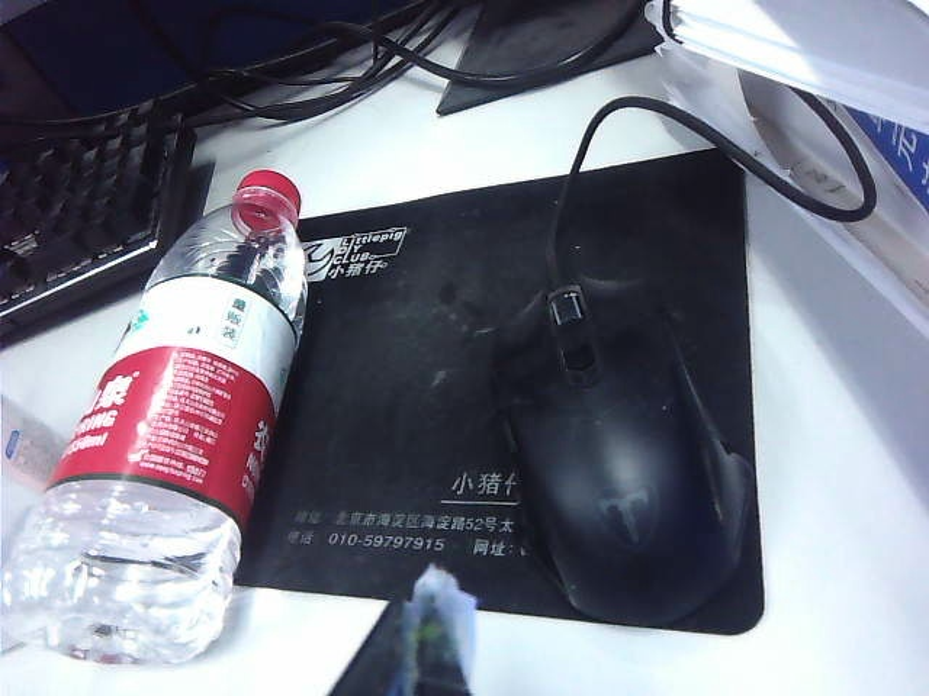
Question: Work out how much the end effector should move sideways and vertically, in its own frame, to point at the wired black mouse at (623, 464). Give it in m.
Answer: 0.046 m right; 0.033 m down

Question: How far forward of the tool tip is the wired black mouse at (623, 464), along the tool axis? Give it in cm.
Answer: 6.8 cm

